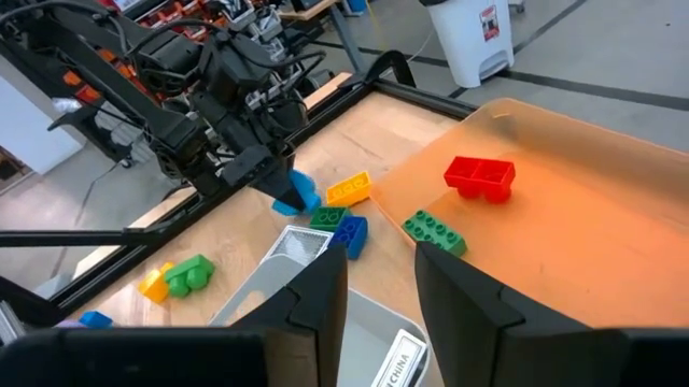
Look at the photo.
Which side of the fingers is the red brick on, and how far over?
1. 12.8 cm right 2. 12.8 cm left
1

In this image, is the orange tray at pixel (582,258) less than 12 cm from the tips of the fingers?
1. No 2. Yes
1

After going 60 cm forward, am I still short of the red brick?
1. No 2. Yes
1

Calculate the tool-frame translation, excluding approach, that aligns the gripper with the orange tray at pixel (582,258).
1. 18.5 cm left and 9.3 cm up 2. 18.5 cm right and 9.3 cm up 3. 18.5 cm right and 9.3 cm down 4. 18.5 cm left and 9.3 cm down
3

